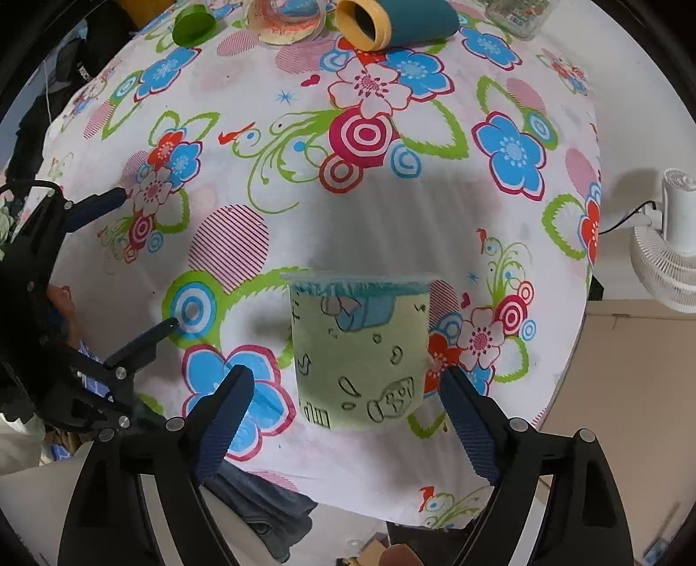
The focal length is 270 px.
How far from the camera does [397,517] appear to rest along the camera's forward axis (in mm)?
165

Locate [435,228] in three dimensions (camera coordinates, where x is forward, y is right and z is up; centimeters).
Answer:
(16.6, 5.9, 4.5)

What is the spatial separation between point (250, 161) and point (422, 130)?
0.128 metres

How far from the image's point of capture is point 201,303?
163mm

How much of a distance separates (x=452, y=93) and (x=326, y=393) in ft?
0.805

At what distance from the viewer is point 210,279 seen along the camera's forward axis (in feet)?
0.536

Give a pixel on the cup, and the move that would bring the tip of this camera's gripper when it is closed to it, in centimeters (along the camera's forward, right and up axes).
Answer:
[361, 348], offset (-3.3, 0.4, 1.8)

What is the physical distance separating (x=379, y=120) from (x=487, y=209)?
0.103 metres

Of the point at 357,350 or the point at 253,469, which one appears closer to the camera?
the point at 357,350

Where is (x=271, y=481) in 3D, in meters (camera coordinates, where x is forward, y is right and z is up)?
(0.162, -0.056, -0.139)

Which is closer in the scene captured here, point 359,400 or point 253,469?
point 359,400

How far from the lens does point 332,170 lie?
0.165 meters

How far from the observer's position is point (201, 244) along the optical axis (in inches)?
6.43

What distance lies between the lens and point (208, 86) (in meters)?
0.164

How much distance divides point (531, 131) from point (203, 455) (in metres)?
0.317

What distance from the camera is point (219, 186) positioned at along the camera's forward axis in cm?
16.4

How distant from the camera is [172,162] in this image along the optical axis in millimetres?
163
